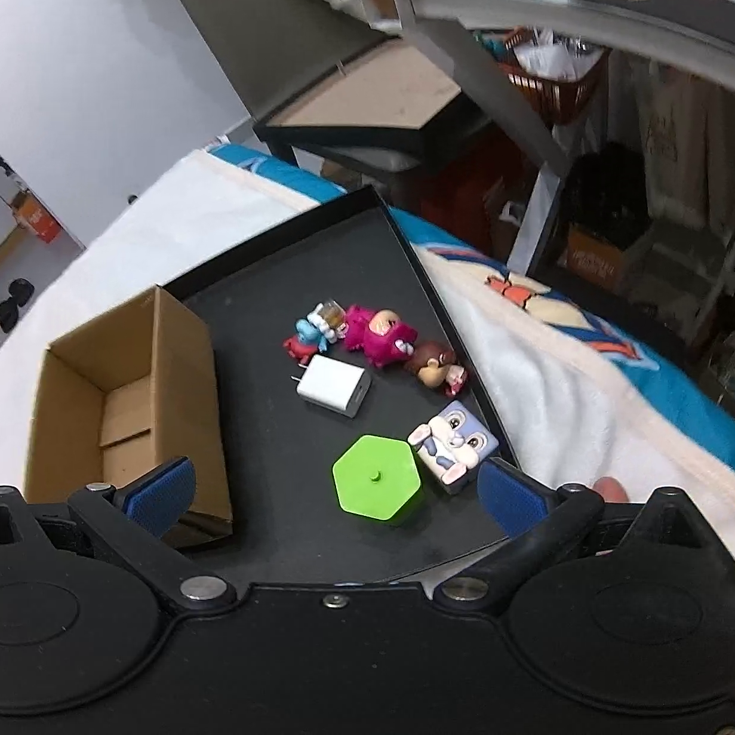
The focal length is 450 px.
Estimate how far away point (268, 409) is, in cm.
38.3
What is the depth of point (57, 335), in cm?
59.6
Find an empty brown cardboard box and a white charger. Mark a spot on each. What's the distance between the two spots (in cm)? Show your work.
Empty brown cardboard box: pixel (126, 400), depth ≈ 42.8 cm
White charger: pixel (334, 386), depth ≈ 34.7 cm
Difference across the image ≈ 22.0 cm
Depth difference = 42.8 - 34.7 = 8.1 cm
Straight-line distance = sqrt(difference across the image^2 + depth difference^2) = sqrt(22.0^2 + 8.1^2) = 23.4 cm
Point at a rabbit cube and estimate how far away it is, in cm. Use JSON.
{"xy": [454, 442], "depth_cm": 27.4}
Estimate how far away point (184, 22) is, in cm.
126.5
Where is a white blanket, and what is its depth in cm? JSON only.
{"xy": [562, 388], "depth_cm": 28.9}
